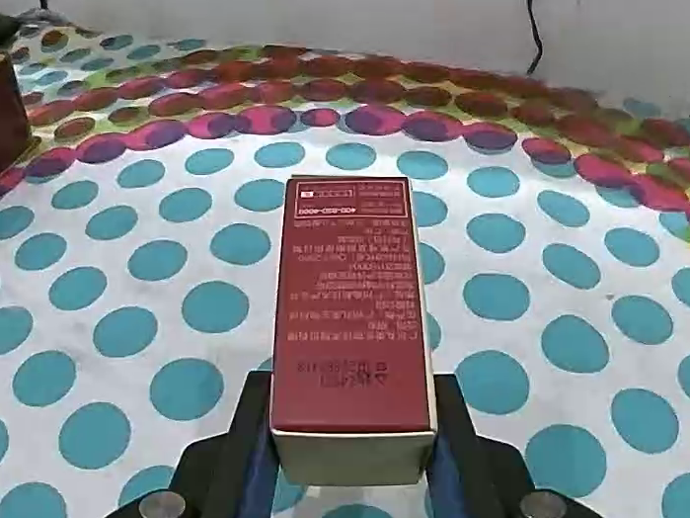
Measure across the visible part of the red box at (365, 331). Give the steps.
Physical span ≈ 2.7 cm
Opposite edges: (275, 331), (423, 331)
Span in the image = 423 - 275 = 148 px
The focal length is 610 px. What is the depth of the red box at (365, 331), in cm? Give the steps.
Distance = focal length × physical span / span in the image = 610 × 2.7 / 148 = 11.1 cm
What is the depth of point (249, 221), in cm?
25.0
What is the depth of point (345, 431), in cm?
9.8
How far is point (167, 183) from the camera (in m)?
0.275
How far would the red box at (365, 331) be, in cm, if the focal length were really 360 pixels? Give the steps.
Distance = focal length × physical span / span in the image = 360 × 2.7 / 148 = 6.6 cm
